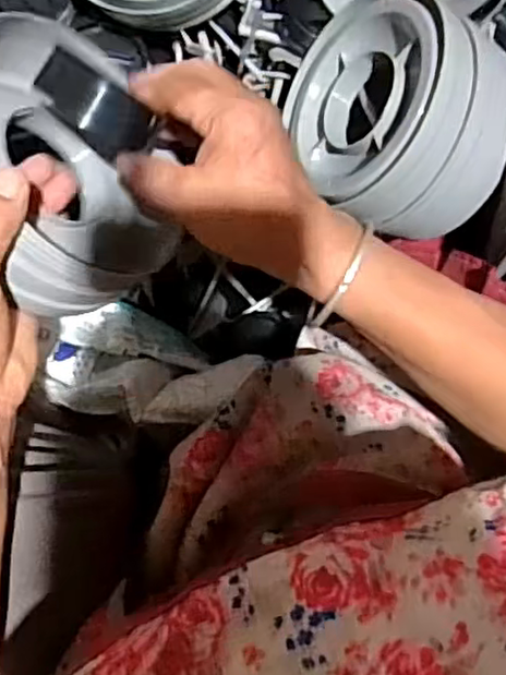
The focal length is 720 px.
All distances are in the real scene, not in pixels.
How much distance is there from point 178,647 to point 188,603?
0.066ft

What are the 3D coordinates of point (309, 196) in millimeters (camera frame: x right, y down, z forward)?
(29, -70, 352)

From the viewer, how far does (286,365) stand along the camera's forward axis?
0.437 metres

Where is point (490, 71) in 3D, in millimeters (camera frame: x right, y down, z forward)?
(154, -172, 442)

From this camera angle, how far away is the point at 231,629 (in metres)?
0.283

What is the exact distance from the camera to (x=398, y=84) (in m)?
0.459

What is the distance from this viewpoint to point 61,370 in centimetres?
56.8

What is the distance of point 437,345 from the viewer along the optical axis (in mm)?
342

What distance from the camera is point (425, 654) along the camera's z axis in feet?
0.743

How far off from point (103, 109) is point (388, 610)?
0.276 m

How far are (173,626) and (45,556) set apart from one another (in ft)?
0.521

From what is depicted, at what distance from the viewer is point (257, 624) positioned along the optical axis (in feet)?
0.919

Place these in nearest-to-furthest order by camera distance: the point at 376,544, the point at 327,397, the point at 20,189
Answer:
the point at 376,544 < the point at 20,189 < the point at 327,397

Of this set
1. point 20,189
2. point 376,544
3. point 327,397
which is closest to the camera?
point 376,544

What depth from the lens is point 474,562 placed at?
9.49 inches

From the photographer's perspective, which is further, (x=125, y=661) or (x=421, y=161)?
(x=421, y=161)

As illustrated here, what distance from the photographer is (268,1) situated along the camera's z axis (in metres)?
0.596

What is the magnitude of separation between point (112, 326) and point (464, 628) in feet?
1.320

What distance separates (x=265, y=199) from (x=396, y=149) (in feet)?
0.459

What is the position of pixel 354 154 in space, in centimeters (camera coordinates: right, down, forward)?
(7.2, -12.8, 48.8)

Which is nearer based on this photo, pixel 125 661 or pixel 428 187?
pixel 125 661

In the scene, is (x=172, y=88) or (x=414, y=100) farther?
(x=414, y=100)

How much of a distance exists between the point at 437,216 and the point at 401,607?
0.299 m
